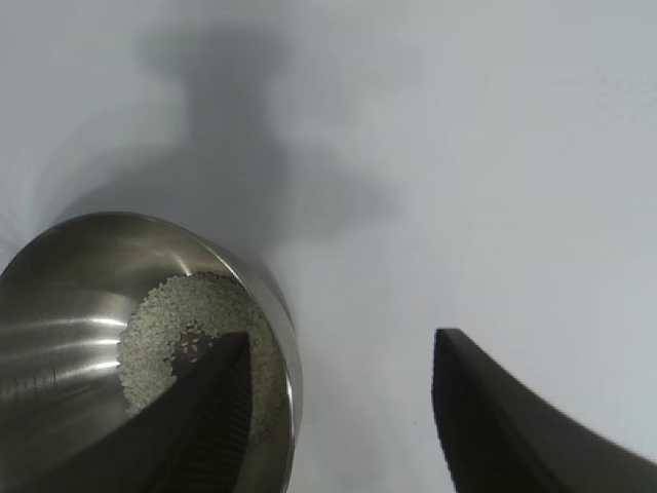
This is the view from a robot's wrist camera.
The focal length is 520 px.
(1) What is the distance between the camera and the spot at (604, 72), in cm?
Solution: 30.9
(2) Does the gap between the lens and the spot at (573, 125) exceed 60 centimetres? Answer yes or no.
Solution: No.
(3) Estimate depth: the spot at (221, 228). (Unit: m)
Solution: 0.354
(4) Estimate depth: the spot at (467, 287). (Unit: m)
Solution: 0.318
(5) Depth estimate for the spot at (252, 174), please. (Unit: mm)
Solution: 352
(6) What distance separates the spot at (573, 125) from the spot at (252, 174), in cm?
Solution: 20.0
